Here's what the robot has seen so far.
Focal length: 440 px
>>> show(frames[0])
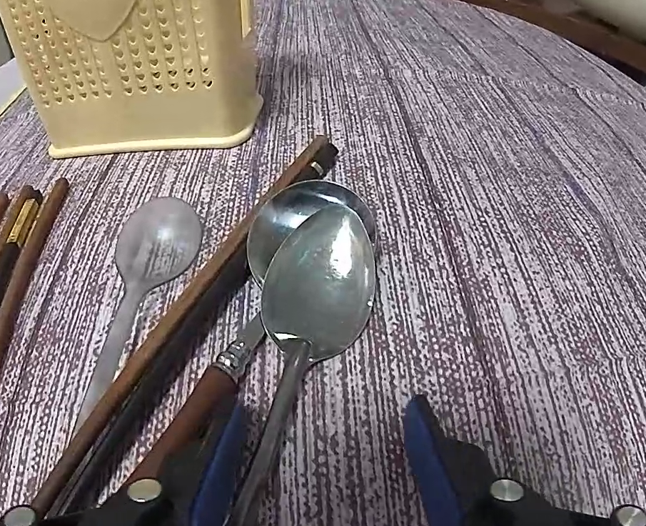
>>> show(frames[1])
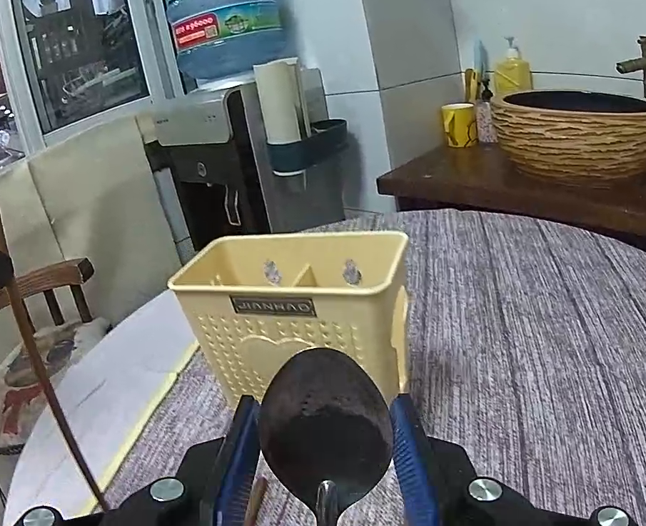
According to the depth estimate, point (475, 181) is 79 centimeters from the camera.
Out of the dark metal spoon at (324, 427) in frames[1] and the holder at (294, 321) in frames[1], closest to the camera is the dark metal spoon.
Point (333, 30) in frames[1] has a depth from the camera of 88 centimeters.
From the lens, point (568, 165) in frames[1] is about 66 centimeters away.
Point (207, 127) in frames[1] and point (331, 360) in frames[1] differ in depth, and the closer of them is point (331, 360) in frames[1].
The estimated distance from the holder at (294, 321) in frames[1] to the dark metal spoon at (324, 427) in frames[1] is 14 centimeters.
